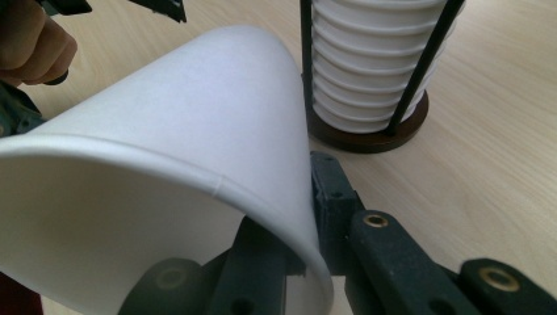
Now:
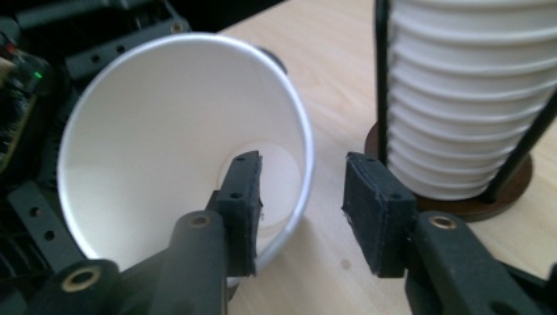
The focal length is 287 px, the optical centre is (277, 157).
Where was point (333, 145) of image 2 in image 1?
hidden
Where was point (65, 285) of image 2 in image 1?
on the gripper
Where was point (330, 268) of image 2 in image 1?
hidden
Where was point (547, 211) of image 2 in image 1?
[432, 145]
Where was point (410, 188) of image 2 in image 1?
[329, 123]
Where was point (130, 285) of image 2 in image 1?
on the gripper
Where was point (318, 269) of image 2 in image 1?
hidden
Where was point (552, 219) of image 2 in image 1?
[435, 151]
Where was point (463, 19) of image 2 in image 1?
out of view
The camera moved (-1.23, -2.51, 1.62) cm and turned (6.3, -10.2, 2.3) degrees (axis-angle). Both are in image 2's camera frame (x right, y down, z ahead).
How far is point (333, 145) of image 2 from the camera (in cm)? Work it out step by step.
Same point in image 1: hidden, so can't triangulate
Estimated depth ≈ 24.8 cm
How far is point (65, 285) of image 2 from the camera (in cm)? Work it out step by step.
Same point in image 1: it moves with the camera, so can't triangulate
Estimated depth ≈ 5.2 cm
